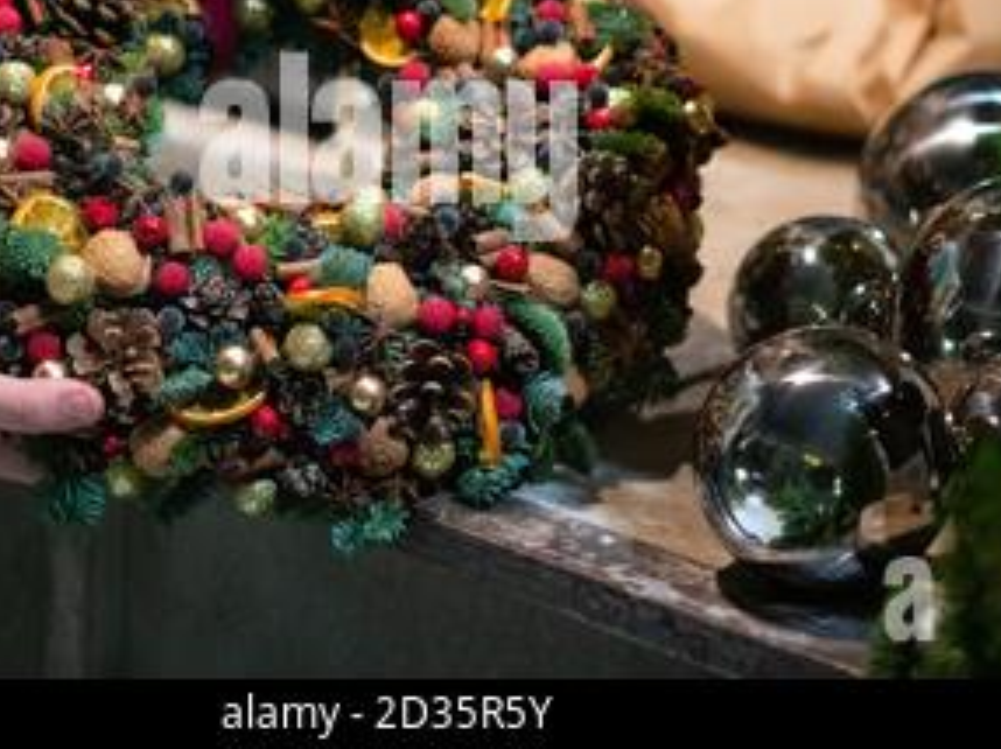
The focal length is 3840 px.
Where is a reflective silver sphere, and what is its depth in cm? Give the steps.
Location: (820, 453)
Endpoints: (733, 554), (904, 358)
Size in the image = √((904 - 733)² + (554 - 358)²) = 260 px
Physical size ≈ 10.4 cm
Depth = focal length · physical size / size in the image = 3840 · 10.4 / 260 = 153.6 cm
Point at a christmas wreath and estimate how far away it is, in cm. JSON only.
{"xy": [274, 281], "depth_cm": 163.0}
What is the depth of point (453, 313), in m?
1.631
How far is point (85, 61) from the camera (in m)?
1.738
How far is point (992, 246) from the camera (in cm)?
166.2
